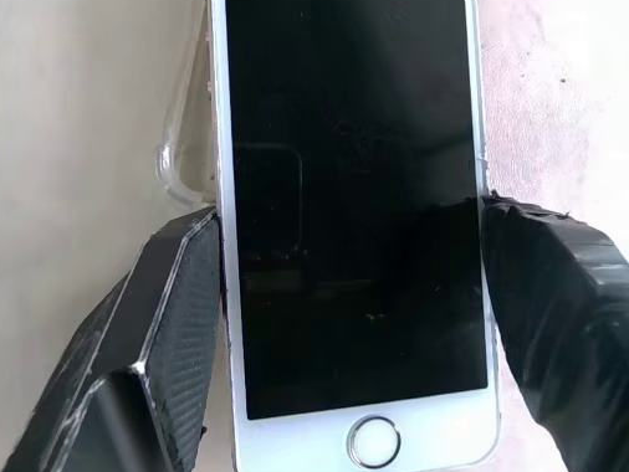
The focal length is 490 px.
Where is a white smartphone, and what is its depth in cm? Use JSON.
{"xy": [346, 131], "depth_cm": 9.6}
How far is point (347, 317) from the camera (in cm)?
9.4
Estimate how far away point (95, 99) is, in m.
0.101
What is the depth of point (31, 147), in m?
0.098
